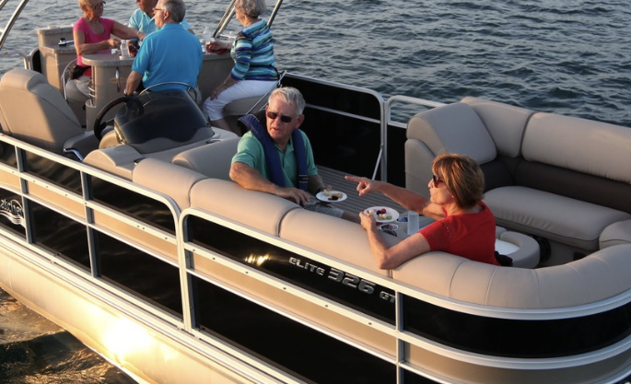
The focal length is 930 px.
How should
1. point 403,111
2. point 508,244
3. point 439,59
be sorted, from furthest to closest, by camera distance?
1. point 439,59
2. point 403,111
3. point 508,244

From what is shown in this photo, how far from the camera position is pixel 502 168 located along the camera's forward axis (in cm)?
711

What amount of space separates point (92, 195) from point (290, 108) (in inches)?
64.3

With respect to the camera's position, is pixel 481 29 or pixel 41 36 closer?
pixel 41 36

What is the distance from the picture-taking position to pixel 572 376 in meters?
4.32

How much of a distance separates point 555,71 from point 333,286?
12.5 m

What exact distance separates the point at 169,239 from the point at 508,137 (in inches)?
111

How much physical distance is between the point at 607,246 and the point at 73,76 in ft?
16.3

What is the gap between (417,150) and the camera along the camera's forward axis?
690cm

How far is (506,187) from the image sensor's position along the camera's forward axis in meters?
7.03

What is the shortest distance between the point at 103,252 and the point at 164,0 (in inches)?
85.9

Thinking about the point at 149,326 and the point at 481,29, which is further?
the point at 481,29

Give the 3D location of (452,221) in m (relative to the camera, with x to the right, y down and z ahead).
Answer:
(0.67, 0.14, 4.52)

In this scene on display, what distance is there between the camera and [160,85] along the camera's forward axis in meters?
7.07

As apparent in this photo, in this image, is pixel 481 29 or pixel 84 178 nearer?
pixel 84 178

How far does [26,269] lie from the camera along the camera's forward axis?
7.36m

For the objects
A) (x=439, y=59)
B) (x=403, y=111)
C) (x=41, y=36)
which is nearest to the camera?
(x=41, y=36)

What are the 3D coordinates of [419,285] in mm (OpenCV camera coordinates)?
(492, 442, 4376)

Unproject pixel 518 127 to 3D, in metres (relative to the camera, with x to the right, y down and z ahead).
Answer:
(1.54, -0.49, 7.01)

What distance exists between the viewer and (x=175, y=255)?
5796 mm

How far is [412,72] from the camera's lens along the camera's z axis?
16.4m

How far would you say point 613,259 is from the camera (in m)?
4.36

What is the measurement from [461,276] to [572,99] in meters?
11.2
